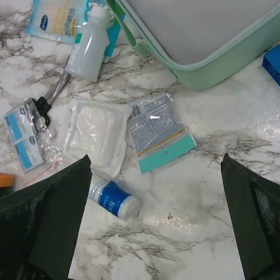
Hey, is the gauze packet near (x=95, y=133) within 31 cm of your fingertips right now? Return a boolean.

True

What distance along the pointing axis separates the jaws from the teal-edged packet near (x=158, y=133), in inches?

Looking down the gripper's axis, the fingertips are behind the teal-edged packet near (x=158, y=133) by 4.6 in.

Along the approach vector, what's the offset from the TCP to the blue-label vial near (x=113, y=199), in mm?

The approach depth from the fingertips to the blue-label vial near (x=113, y=199) is about 53 mm.

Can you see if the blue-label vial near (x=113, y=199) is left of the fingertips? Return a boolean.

True

